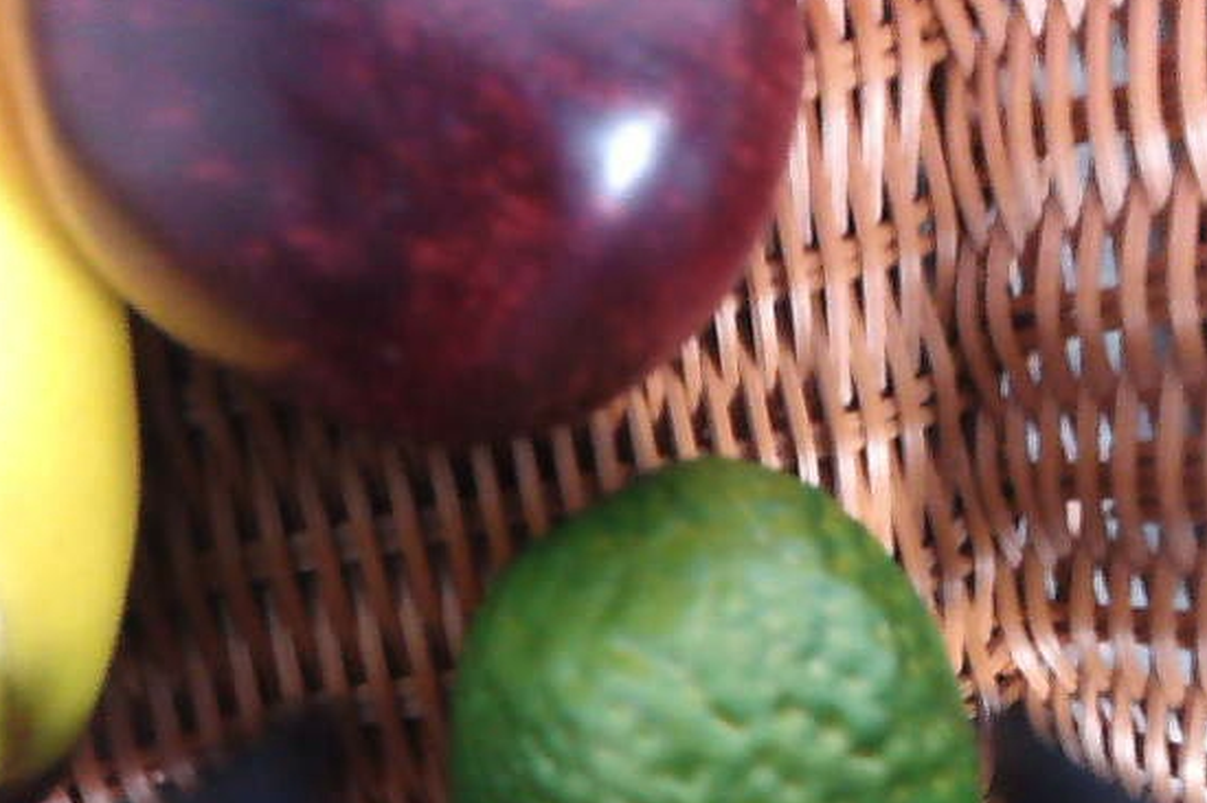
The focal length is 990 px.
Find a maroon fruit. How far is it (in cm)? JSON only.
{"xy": [446, 189], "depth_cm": 7.1}
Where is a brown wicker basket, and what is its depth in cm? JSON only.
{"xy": [1030, 321], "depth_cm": 12.9}
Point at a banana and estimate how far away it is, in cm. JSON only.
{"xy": [36, 389], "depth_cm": 9.0}
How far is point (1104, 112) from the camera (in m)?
0.112
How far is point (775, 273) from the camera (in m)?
0.135
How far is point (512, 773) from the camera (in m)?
0.091
